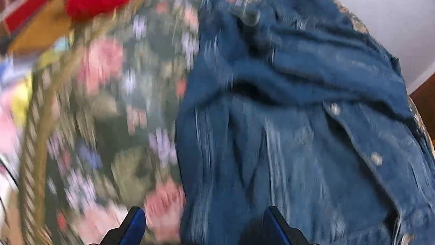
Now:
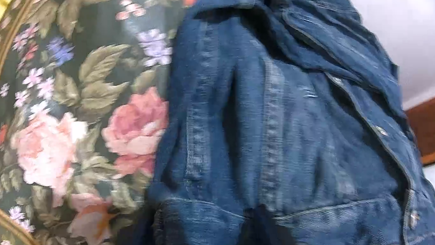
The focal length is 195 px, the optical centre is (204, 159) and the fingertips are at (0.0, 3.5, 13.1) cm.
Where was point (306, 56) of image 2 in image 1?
[302, 93]
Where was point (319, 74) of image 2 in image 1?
[316, 108]
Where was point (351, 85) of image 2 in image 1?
[350, 105]
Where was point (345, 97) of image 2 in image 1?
[341, 128]
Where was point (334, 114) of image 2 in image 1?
[330, 150]
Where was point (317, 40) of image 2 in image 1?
[309, 73]
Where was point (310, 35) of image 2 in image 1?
[301, 71]
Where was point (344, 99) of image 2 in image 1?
[341, 129]
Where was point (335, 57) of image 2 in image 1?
[330, 84]
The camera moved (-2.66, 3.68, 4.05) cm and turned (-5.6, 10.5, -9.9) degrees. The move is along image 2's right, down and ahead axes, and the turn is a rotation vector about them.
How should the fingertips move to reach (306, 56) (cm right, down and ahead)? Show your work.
Same point in image 1: (302, 93)
Lens distortion: too large to triangulate
Estimated depth ≈ 18.5 cm
Right of the camera ≈ 12.1 cm
Down from the camera ≈ -12.1 cm
Offset = (right, down, depth) - fingertips = (12.1, -12.1, 18.5) - (0.0, 3.5, 13.1) = (12.1, -15.6, 5.4) cm
Between the fingers? no
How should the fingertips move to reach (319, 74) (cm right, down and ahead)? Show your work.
Same point in image 1: (316, 108)
Lens distortion: too large to triangulate
Estimated depth ≈ 18.7 cm
Right of the camera ≈ 13.7 cm
Down from the camera ≈ -10.0 cm
Offset = (right, down, depth) - fingertips = (13.7, -10.0, 18.7) - (0.0, 3.5, 13.1) = (13.7, -13.5, 5.6) cm
Between the fingers? no
